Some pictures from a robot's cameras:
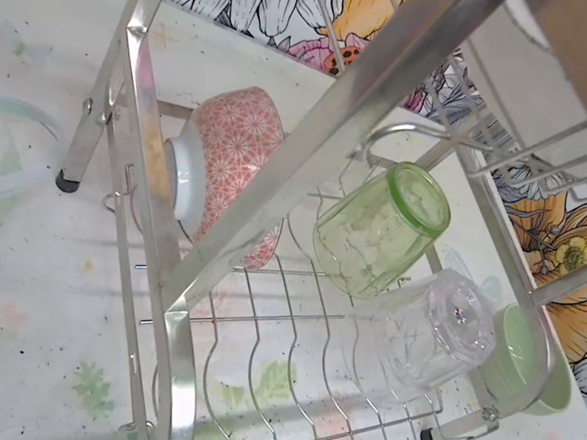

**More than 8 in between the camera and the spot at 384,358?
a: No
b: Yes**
b

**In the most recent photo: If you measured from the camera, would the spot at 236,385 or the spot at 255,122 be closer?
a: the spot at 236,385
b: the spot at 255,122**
b

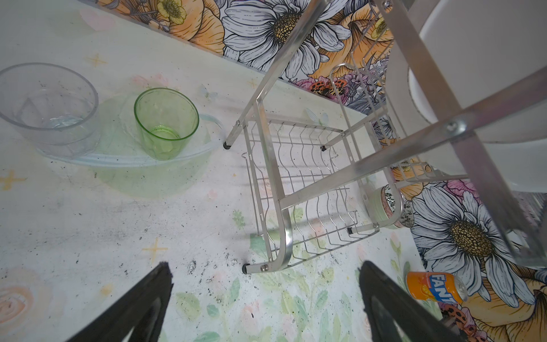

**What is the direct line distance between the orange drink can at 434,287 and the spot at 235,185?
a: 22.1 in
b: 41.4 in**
a

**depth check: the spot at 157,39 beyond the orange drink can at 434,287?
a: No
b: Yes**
a

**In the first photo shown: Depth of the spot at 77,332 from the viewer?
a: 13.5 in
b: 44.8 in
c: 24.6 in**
a

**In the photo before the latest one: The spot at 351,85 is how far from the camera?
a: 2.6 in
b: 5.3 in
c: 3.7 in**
b

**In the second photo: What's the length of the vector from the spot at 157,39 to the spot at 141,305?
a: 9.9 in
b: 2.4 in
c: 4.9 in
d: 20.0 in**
d

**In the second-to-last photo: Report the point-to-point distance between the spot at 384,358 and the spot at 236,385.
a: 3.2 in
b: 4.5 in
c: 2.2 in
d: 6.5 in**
b

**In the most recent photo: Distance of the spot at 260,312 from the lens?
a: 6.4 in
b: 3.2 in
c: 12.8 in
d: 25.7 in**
c

